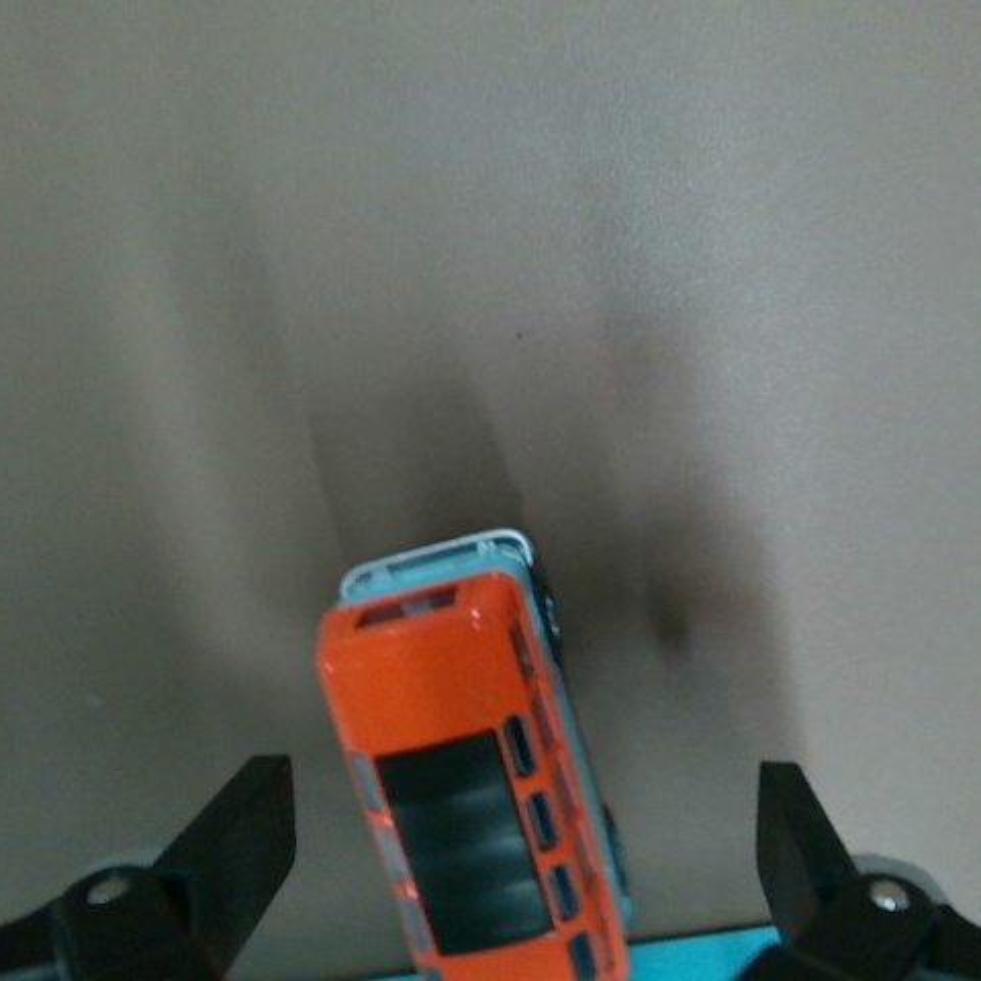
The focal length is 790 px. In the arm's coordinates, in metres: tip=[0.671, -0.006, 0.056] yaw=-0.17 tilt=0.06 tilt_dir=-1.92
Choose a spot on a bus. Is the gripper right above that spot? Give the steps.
Bus: at (473, 787)
Where the gripper would land: (533, 781)
Error right in the image: about -0.012 m
Error up in the image: about 0.003 m
Image right, in the arm's axes = (cos(yaw), sin(yaw)) = (cos(-0.17), sin(-0.17)) = (0.986, -0.169)
Image up, in the arm's axes = (-sin(yaw), cos(yaw)) = (0.169, 0.986)
Move = error right * image right + error up * image up = -0.012 * (0.986, -0.169) + 0.003 * (0.169, 0.986) = (-0.011, 0.005) m
Goal = tip + move = (0.671, -0.006) + (-0.011, 0.005) = (0.660, -0.001) m
Length of the move = sqrt((-0.011)^2 + 0.005^2) = 0.012 m
Lined up (within 0.02 m)? 0.012 < 0.02, so yes
